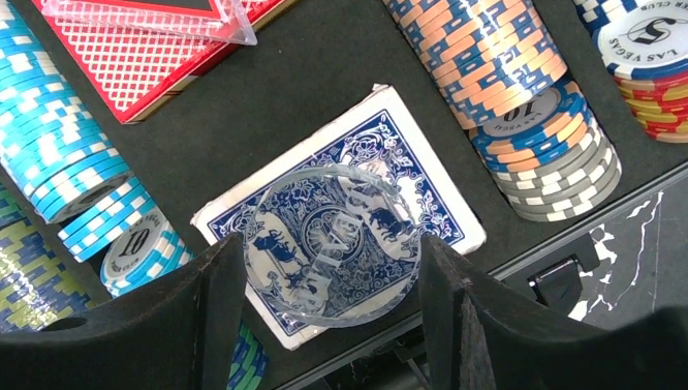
Prompt: Can you tell how far the red deck at column 165, row 53 is from the camera? Round it.
Response: Roughly 16 cm from the viewpoint.

Prompt: For this image, determine the depth of the blue deck at column 387, row 129. Round it.
Response: 15 cm from the camera.

Prompt: Compute the depth of the point at column 55, row 135 in camera coordinates. Round it.
Response: Close to 16 cm.

Prompt: How far does the point at column 338, row 159 lie from the point of view of this shot? Round it.
Response: It's about 16 cm away.

Prompt: At what distance from the camera does the point at column 365, row 102 appear? Round it.
Response: It's about 15 cm away.

Prompt: How long would a straight line from the point at column 365, row 102 to the point at column 338, row 159 be? Round it.
Response: Best guess: 2 cm.

Prompt: I'd like the distance from the camera to the point at column 404, row 223. Round it.
Response: Roughly 16 cm from the viewpoint.

